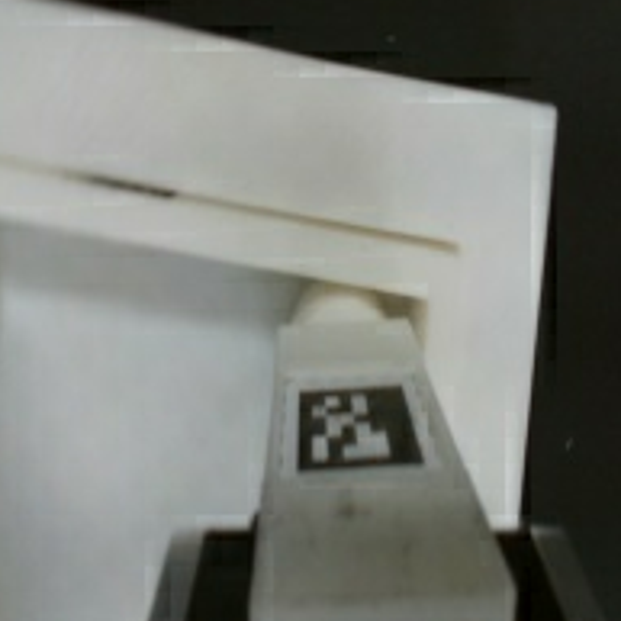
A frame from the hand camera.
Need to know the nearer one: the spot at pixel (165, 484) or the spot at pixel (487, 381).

the spot at pixel (487, 381)

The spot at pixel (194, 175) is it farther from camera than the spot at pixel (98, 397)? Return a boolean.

false

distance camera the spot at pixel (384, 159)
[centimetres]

12.2cm

